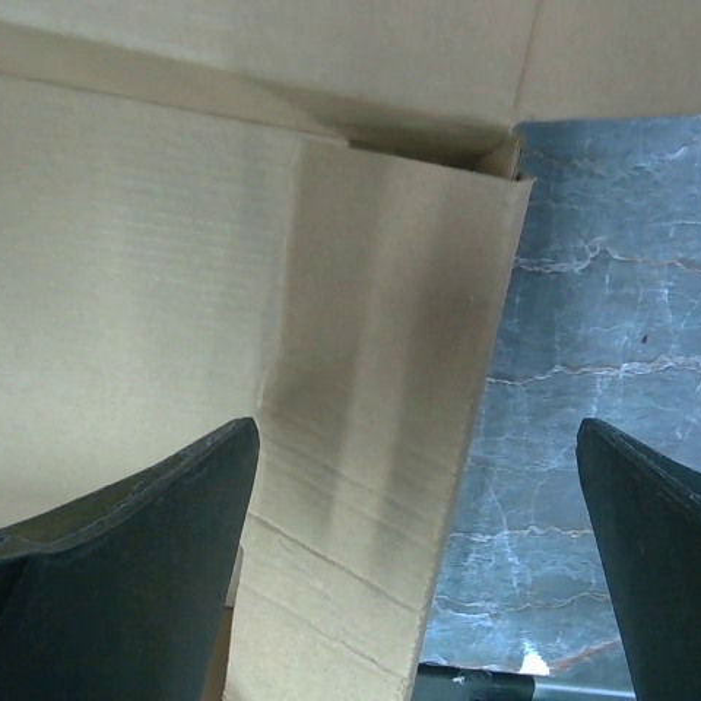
Tell me the along-axis distance from the gripper's tips to the paper box near 237,208. (Unit: centimeters)
Answer: 6.0
Must the end effector translate rightward to align with the paper box near 237,208?
Answer: Nope
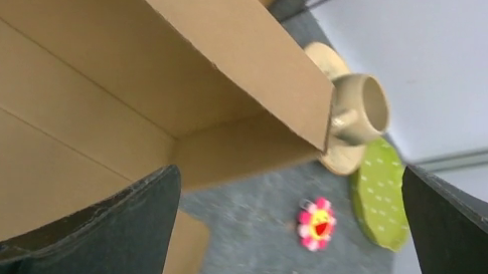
Tell me the along-axis distance from the gripper's tips to the flower toy. (Unit: centimeters)
Answer: 13.7
Must the end effector translate rightward to align with the flower toy?
Answer: Yep
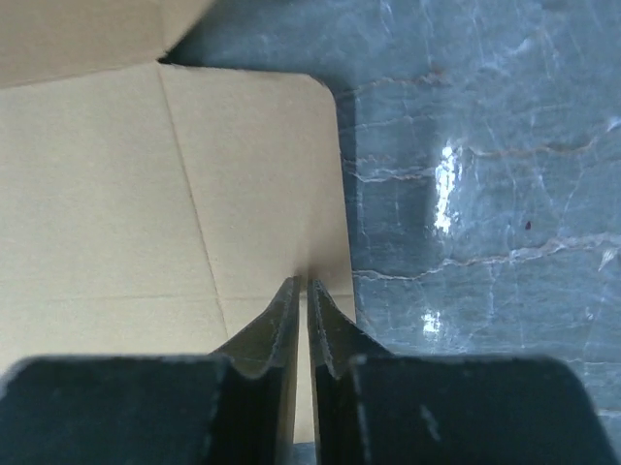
Tell me the along-axis distance from the gripper's tips to the cardboard near 167,191. (Unit: centimeters)
Answer: 3.3
Must the end effector translate rightward to align with the cardboard near 167,191?
Answer: Nope
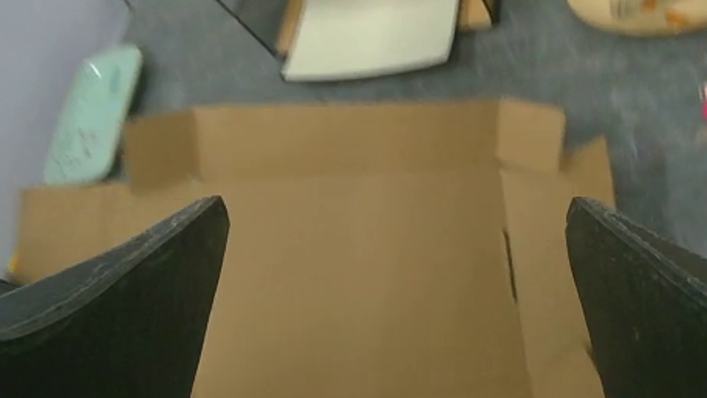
Tell me the along-axis distance from the gripper's tips to the cardboard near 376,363. (Unit: centimeters)
Answer: 7.0
Must the end effector translate rightward to align with the cardboard?
Answer: Nope
